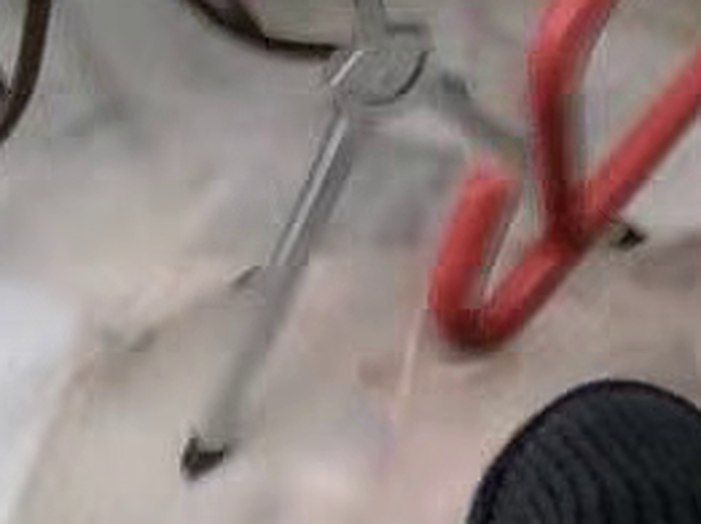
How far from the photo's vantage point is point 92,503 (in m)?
0.94

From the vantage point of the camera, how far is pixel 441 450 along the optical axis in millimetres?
929

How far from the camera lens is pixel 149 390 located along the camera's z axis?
1.01 m

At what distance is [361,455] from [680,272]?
35.8 centimetres

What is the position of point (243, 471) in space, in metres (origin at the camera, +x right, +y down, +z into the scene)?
(-0.090, 0.178, 0.943)

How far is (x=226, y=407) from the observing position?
36.32 inches

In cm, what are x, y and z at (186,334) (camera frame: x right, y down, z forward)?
(-14.9, 6.9, 105.4)

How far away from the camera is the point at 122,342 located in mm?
1057

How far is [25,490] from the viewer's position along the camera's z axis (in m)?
0.96

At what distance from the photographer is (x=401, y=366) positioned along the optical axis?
99.4 centimetres

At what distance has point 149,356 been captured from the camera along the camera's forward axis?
1.04 m

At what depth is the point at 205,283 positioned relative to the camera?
1094 mm

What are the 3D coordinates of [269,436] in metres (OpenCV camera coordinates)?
(-0.068, 0.152, 0.963)
